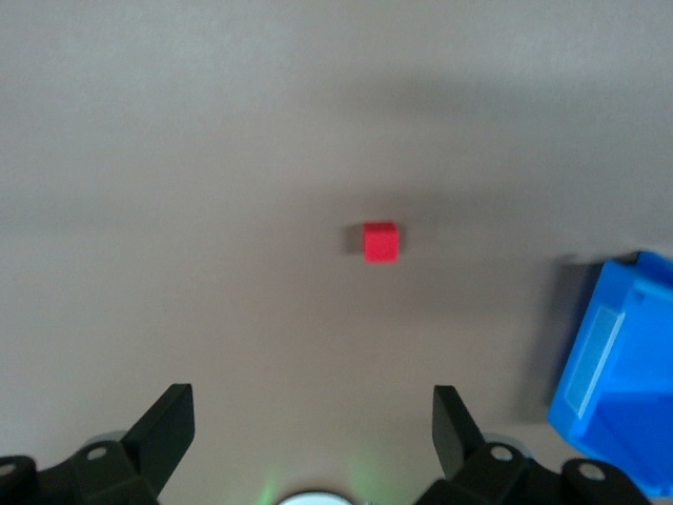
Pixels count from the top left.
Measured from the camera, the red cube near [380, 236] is 43 centimeters away.
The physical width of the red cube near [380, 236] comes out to 4 centimeters.
